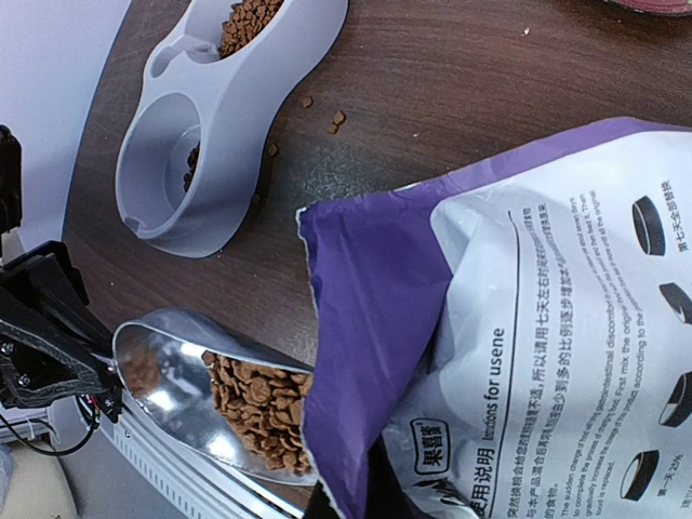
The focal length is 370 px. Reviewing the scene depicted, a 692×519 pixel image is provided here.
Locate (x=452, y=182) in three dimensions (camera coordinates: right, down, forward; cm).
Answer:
(3.6, -2.7, 12.6)

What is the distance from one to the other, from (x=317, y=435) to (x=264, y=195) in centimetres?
24.3

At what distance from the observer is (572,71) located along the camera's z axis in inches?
7.46

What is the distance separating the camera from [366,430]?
0.067m

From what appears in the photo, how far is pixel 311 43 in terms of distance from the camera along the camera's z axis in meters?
0.251

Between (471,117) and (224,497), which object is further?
(224,497)

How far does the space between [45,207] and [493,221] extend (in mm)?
633

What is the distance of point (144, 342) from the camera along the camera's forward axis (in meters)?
0.127

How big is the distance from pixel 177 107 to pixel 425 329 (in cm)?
30.8

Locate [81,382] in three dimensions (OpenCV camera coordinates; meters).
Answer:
(-0.121, 0.056, 0.127)

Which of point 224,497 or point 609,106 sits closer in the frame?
point 609,106

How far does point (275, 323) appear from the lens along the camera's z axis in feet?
0.912

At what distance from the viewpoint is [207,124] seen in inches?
9.70

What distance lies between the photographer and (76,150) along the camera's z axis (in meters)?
0.452

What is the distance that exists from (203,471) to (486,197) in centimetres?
37.3

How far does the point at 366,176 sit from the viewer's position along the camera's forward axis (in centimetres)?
24.9

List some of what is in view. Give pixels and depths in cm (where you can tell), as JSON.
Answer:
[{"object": "purple printed bag", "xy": [519, 324]}, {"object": "silver scoop", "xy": [162, 368], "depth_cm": 13.2}, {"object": "grey double-bowl feeder", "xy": [227, 108], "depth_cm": 24.8}]

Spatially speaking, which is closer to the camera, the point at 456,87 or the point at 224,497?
the point at 456,87
